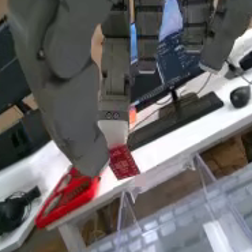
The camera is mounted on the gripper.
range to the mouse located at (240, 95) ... 23.2 inches
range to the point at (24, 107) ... 46.0 inches
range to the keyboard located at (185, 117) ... 28.1 inches
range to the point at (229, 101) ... 26.7 inches
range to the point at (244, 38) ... 34.0 inches
